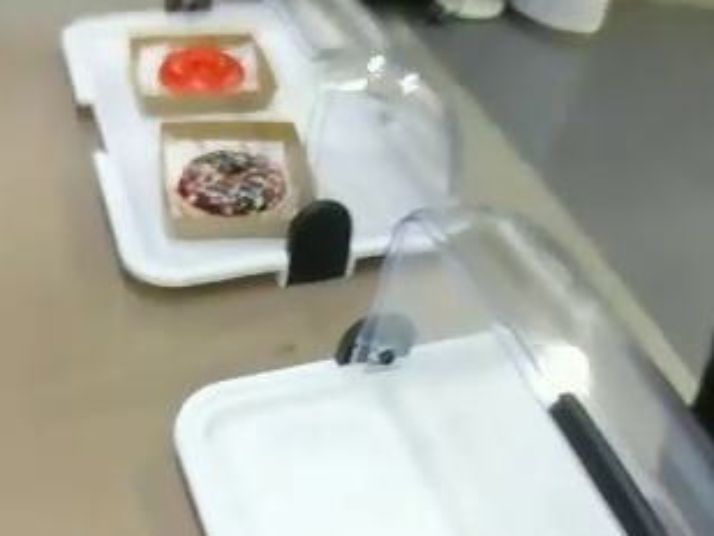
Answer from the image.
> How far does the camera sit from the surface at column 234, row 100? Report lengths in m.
0.831 meters.
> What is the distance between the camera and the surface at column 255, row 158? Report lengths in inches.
29.0 inches.
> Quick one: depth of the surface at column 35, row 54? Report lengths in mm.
892 millimeters.
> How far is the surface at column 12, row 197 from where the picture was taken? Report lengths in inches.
27.9 inches.
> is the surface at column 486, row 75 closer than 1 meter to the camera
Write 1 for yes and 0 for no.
0
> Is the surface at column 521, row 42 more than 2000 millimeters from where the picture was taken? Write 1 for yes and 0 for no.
1
